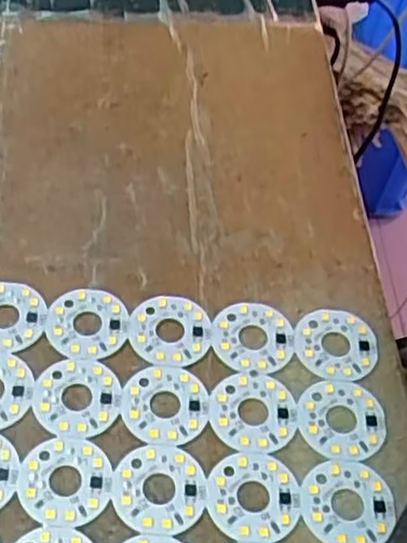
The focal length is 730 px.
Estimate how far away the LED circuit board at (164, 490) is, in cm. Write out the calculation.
Edges: (112, 490), (206, 490)
Actual size ≈ 3.0 cm
Size in pixels = 206 − 112 = 94 px
Distance = focal length × actual size ÷ size in pixels = 730 × 3.0 ÷ 94 = 23.3 cm
